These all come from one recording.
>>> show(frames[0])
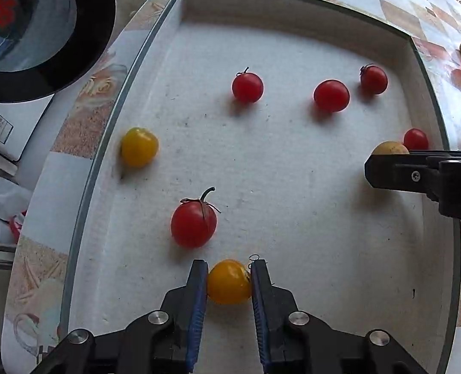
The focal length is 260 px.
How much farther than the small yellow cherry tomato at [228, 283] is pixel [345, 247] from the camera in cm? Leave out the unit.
3.0
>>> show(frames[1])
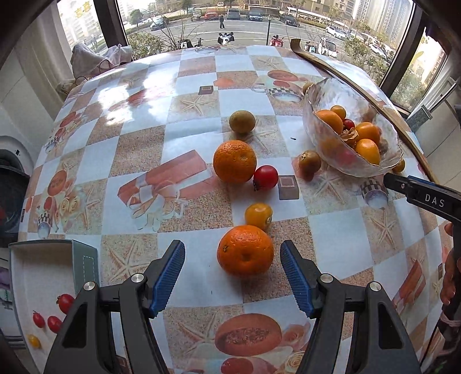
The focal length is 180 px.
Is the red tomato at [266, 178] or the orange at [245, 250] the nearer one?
orange
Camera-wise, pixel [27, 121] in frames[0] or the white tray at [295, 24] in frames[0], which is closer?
white tray at [295, 24] in frames[0]
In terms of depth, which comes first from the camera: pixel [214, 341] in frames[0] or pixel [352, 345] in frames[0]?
pixel [352, 345] in frames[0]
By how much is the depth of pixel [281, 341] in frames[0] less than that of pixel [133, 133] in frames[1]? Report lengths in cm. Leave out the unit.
12.0
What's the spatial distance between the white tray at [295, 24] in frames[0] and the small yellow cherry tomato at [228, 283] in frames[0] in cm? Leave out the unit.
21.3
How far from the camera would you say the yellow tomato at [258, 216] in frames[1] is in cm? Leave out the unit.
12.8
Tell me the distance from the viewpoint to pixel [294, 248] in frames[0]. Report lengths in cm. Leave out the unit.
13.6
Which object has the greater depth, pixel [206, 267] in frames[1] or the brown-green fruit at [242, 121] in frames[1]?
brown-green fruit at [242, 121] in frames[1]
